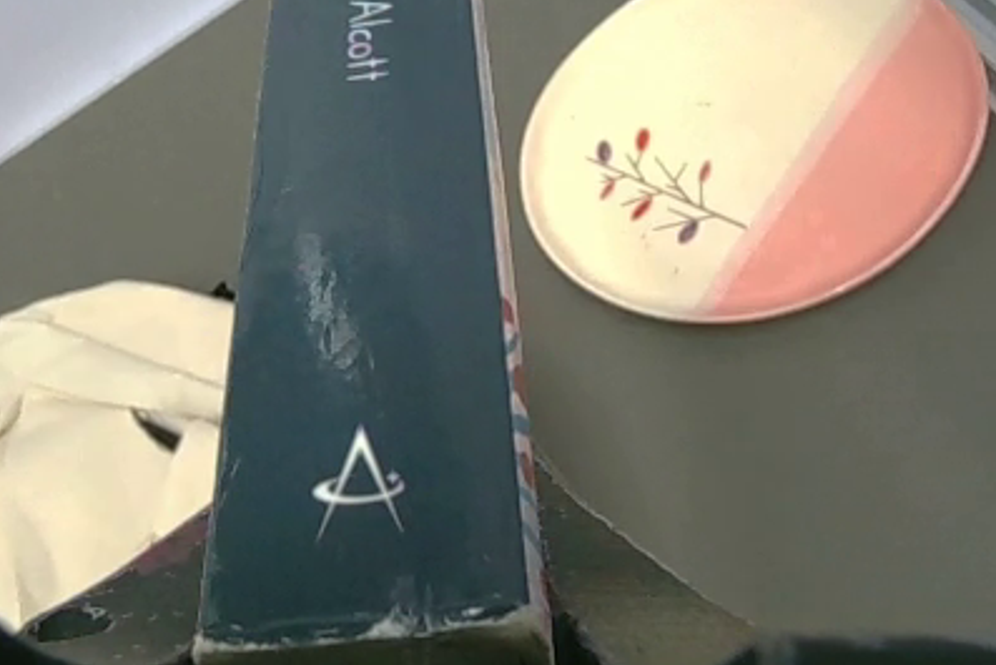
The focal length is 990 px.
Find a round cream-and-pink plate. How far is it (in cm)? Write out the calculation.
Pixel: (761, 141)
Opposite edges: (527, 213), (982, 61)
Apparent span = √((982 - 527)² + (213 - 61)²) = 480 px
Real span ≈ 21.0 cm
Depth = focal length · real span / apparent span = 990 · 21.0 / 480 = 43.3 cm
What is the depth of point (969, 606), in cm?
33.5
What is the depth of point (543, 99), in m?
0.522
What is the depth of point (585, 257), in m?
0.466
